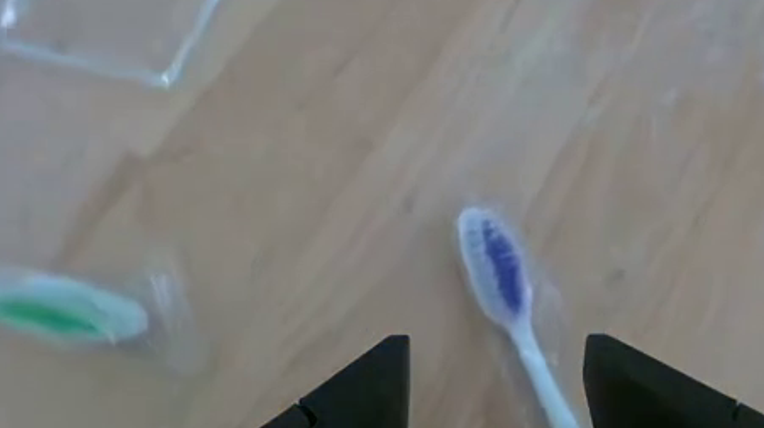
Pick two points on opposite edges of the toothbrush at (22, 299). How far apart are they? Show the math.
True size: about 1.2 cm
Edges: (15, 328), (29, 276)
Apparent size = sqrt((29 - 15)^2 + (328 - 276)^2) = 54 px
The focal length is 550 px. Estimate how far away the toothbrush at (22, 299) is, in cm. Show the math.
Depth = focal length * true size / apparent size = 550 * 1.2 / 54 = 12.2 cm
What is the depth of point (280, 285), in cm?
14.0
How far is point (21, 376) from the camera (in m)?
0.126
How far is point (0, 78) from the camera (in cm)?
14.1
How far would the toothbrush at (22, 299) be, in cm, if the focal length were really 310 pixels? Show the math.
Depth = focal length * true size / apparent size = 310 * 1.2 / 54 = 6.9 cm
